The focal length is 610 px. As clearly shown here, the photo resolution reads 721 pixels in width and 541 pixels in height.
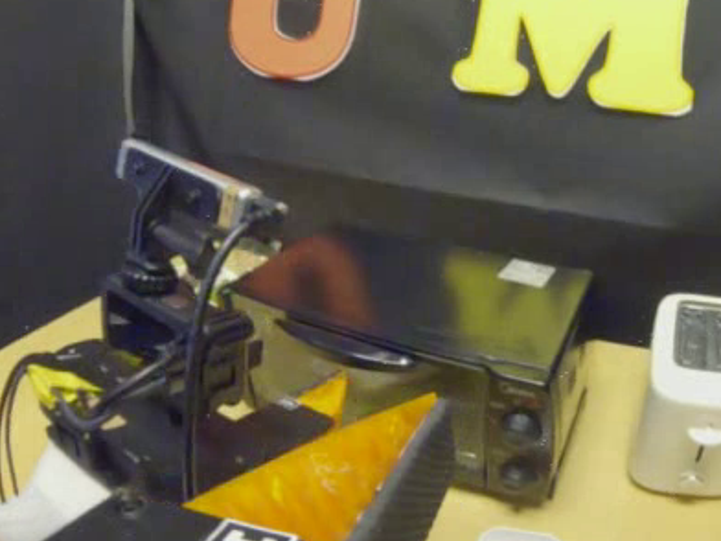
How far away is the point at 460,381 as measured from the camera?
0.464m

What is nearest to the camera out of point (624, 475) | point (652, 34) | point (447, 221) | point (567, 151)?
point (624, 475)

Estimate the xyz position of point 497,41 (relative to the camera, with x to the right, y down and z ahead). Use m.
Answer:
(0.180, -0.366, 0.755)

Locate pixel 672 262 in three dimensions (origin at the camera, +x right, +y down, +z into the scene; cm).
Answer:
(42.3, -0.4, 72.3)

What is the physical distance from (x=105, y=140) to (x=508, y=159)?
763 millimetres

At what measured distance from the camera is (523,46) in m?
0.741

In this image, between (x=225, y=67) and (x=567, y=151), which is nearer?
(x=567, y=151)

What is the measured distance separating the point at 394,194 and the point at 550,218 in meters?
0.248

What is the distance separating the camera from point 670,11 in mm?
611

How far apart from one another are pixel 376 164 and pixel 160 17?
562mm

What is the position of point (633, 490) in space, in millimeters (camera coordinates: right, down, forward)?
(242, 258, 498)

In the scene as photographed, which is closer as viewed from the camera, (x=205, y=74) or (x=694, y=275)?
(x=694, y=275)

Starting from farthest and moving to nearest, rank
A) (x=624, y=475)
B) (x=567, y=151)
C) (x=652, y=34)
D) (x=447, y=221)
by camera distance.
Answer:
(x=447, y=221) > (x=567, y=151) > (x=652, y=34) > (x=624, y=475)

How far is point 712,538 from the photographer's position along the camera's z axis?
41.7 cm

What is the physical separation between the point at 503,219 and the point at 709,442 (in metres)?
0.495

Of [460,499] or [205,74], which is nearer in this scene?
[460,499]

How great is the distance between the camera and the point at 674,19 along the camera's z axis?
0.612m

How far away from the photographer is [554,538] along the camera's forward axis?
0.448 m

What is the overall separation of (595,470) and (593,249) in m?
0.377

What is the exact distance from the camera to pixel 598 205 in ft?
2.463

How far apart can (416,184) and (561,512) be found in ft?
1.868

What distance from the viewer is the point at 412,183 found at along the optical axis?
879 millimetres

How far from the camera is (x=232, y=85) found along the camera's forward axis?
3.242 ft
